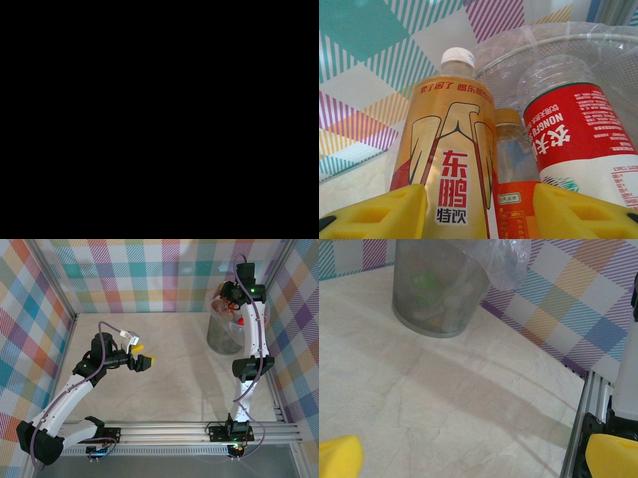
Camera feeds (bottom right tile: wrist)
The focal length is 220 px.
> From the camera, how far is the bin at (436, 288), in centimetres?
46.5 centimetres
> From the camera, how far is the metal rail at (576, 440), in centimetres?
51.4 centimetres
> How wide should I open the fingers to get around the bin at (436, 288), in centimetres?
20.8 centimetres
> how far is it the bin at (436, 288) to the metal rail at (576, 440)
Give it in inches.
18.3 inches
